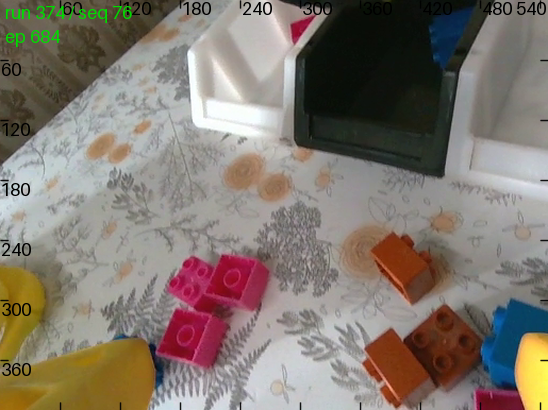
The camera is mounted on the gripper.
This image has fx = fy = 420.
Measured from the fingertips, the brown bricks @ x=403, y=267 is 0.148 metres away.
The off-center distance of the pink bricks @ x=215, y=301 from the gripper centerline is 0.080 metres to the left.
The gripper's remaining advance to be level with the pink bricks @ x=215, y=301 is 0.163 metres.
